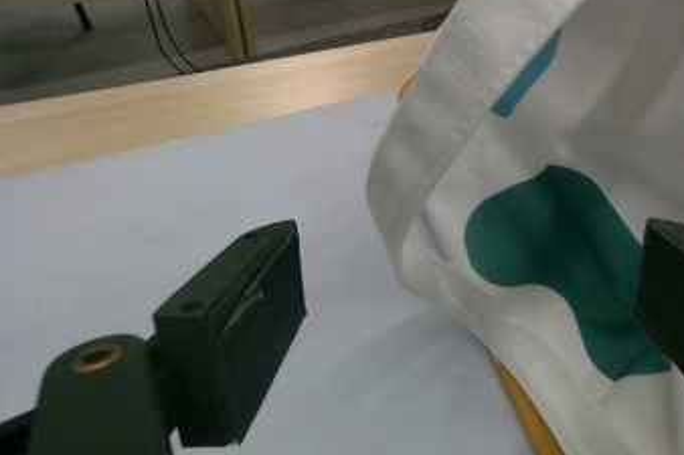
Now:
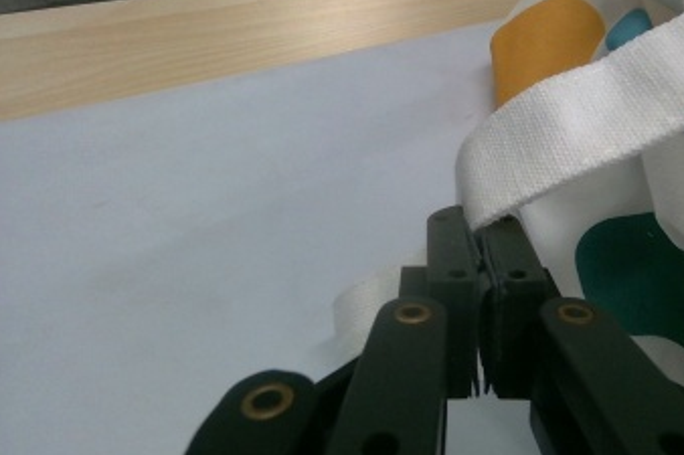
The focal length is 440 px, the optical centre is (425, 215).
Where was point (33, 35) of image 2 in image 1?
[35, 118]
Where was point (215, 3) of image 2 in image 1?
[183, 86]
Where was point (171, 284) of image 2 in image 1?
[145, 285]
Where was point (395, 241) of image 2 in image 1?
[326, 244]
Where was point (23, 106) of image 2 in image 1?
[25, 169]
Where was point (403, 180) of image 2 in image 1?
[333, 201]
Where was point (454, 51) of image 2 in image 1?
[374, 108]
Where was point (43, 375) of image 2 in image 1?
[39, 357]
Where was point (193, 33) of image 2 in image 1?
[165, 109]
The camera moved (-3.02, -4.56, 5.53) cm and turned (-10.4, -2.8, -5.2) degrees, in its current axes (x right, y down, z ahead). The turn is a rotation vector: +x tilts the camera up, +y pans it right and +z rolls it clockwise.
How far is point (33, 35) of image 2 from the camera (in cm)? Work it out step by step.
In image 1: (35, 118)
Lens distortion: small
Corrected for the turn = (35, 118) rotated by (10.4, 2.8, 5.2) degrees = (62, 0)
Disparity in y = 0 - 35 = -35 px
Pixels from centre = 0 - 215 = -215 px
Depth = (focal length * move down - pixels from centre * move ahead) / disparity = (440 * (-4.56) - (-215) * 5.53) / (-35) = (-2006.4 - (-1188.95)) / (-35) = -817.45 / (-35) = 23.4 cm
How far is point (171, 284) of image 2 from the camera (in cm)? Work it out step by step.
In image 1: (145, 285)
Lens distortion: small
Corrected for the turn = (145, 285) rotated by (10.4, 2.8, 5.2) degrees = (175, 180)
Disparity in y = 180 - 284 = -104 px
Pixels from centre = 180 - 215 = -35 px
Depth = (focal length * move down - pixels from centre * move ahead) / disparity = (440 * (-4.56) - (-35) * 5.53) / (-104) = (-2006.4 - (-193.55)) / (-104) = -1812.85 / (-104) = 17.4 cm
